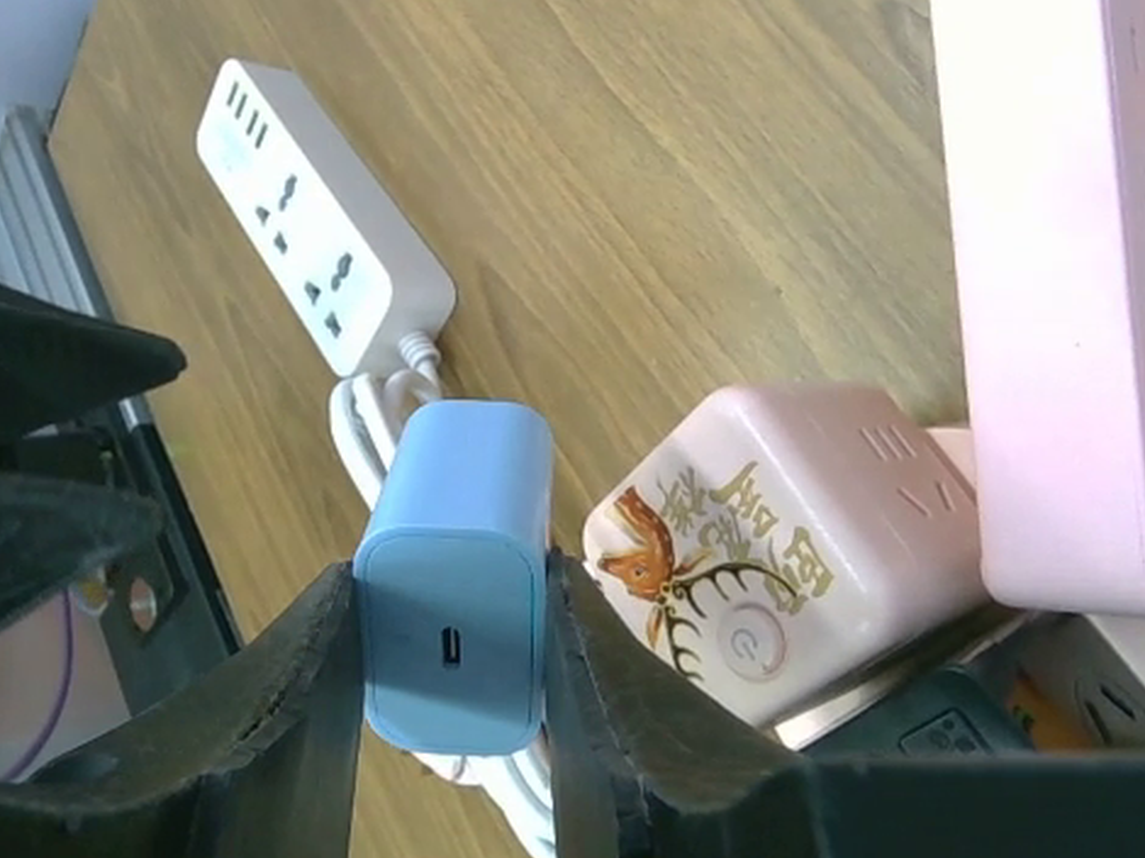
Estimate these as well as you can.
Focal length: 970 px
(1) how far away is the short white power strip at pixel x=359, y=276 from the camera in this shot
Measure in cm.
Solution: approx. 35.3 centimetres
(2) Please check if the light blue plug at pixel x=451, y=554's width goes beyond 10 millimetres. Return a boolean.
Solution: true
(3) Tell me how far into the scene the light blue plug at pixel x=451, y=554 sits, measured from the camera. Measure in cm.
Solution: approx. 13.2 centimetres
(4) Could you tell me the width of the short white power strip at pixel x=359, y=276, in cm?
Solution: approx. 5.9 centimetres
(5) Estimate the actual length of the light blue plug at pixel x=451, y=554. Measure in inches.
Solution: approx. 2.3 inches
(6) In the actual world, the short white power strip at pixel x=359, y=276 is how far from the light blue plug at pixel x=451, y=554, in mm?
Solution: approx. 238 millimetres
